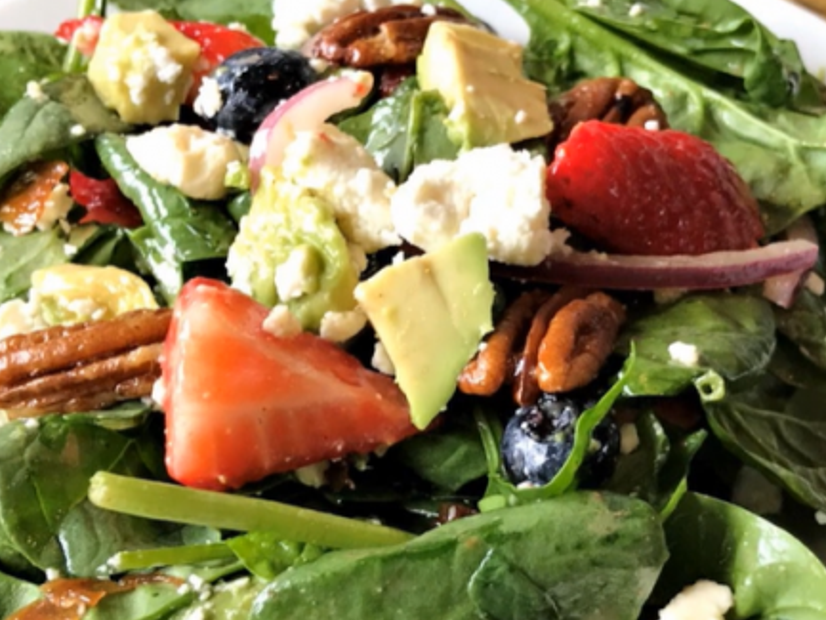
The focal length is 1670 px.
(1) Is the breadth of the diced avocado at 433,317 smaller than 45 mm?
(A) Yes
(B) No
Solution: (A) Yes
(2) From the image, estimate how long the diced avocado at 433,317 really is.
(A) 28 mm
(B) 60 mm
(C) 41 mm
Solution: (A) 28 mm
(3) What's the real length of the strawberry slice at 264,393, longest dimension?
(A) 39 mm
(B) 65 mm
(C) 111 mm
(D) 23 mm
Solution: (A) 39 mm
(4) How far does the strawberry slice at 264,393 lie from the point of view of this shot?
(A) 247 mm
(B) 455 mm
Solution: (A) 247 mm
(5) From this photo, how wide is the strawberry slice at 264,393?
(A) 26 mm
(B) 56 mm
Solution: (A) 26 mm
